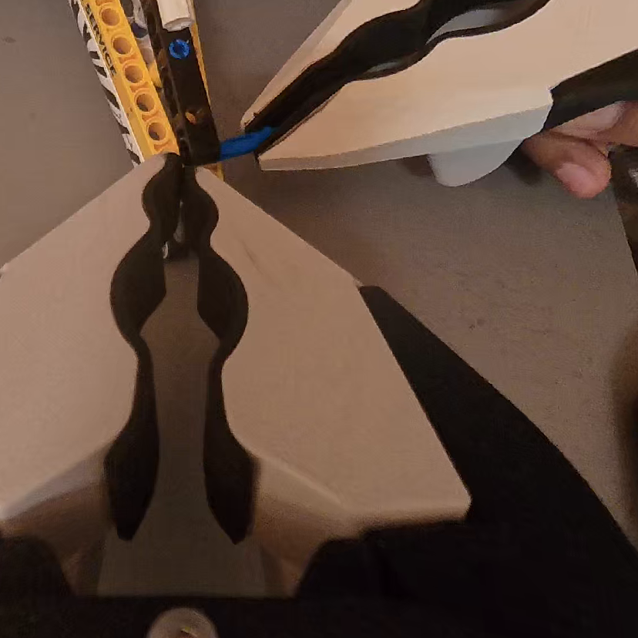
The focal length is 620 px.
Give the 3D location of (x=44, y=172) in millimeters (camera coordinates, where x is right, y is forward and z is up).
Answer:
(-85, 173, 45)

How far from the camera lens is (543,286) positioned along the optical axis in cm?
23.6

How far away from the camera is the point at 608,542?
7.3cm

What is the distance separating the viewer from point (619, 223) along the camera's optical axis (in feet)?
0.862

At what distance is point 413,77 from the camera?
140 millimetres

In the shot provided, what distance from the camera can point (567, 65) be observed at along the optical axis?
138 mm

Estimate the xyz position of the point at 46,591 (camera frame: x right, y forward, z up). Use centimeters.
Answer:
(-2.6, 5.8, -2.4)

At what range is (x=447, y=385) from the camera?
86 millimetres

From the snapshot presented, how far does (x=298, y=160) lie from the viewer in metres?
0.148

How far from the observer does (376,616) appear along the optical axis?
0.059 m

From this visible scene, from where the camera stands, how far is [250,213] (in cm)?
11.1
